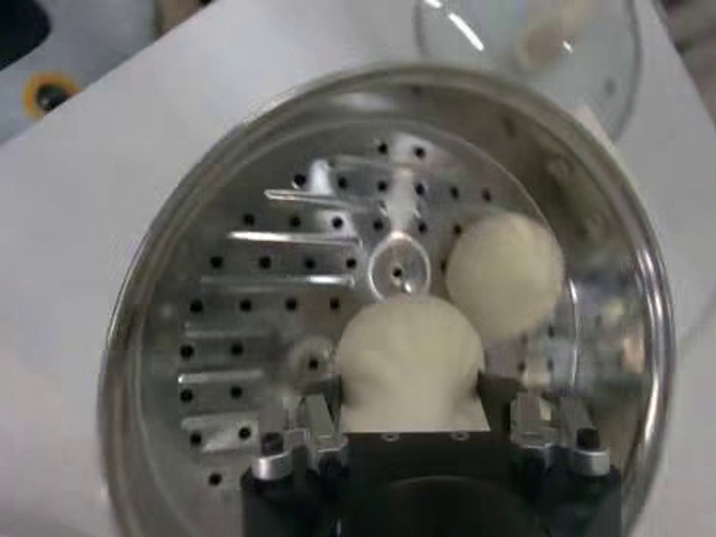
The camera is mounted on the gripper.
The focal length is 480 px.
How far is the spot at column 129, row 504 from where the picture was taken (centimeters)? I'd estimate 19.3 cm.
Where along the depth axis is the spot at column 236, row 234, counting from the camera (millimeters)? That's 258 mm.
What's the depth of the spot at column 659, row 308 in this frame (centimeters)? Roughly 27.2 cm.
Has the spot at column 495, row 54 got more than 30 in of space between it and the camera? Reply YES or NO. NO
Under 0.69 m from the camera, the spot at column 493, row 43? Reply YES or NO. YES
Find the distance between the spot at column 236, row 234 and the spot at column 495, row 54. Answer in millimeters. 360 mm or so.
